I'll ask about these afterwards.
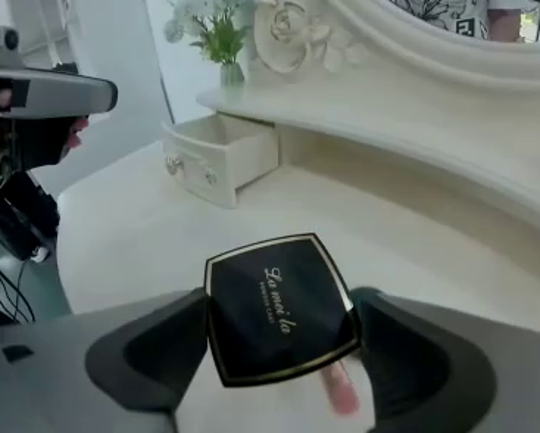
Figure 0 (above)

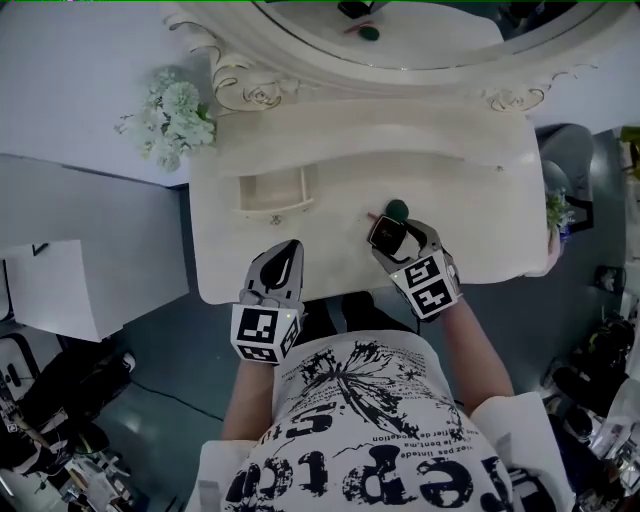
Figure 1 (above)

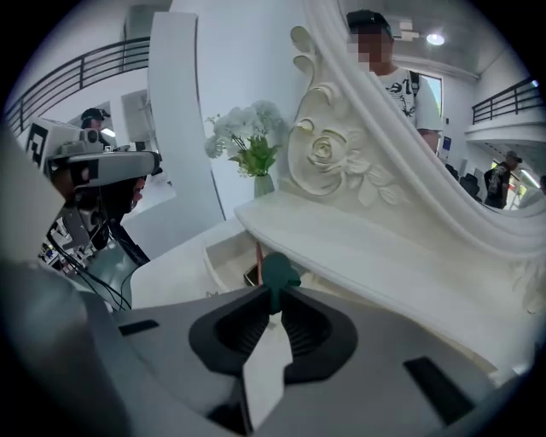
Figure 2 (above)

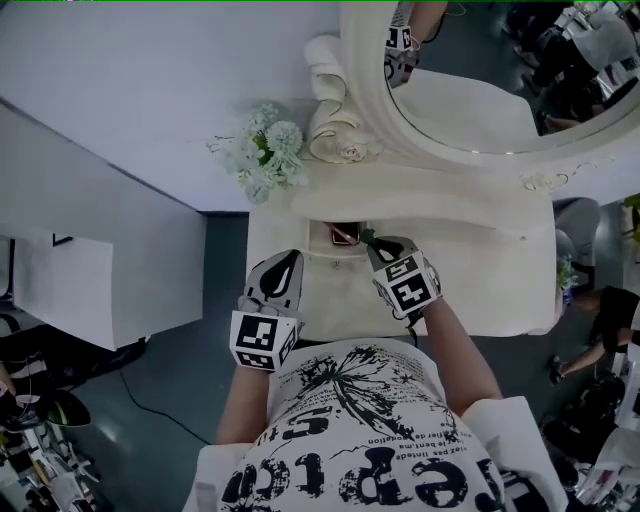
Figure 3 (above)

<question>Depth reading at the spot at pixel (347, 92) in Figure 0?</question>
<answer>11 inches, roughly.</answer>
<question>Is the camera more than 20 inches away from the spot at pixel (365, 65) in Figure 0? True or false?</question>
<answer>False.</answer>
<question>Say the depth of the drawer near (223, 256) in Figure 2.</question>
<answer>That's 9 inches.</answer>
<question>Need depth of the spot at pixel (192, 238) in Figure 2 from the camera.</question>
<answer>12 inches or so.</answer>
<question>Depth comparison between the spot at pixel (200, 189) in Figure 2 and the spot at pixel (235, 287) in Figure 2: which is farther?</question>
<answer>Looks like the spot at pixel (200, 189) in Figure 2.</answer>
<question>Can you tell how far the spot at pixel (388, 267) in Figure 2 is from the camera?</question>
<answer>The camera is 5 inches from the spot at pixel (388, 267) in Figure 2.</answer>
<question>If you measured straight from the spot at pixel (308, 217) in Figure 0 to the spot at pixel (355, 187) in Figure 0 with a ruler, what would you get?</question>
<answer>My estimate is 3 inches.</answer>
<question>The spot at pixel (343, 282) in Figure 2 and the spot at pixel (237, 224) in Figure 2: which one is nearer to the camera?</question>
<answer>The spot at pixel (343, 282) in Figure 2 is closer to the camera.</answer>
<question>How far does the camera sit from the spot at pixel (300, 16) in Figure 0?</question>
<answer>Estimated at 9 inches.</answer>
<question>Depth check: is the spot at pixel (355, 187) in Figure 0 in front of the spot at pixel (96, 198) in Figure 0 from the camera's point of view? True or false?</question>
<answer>True.</answer>
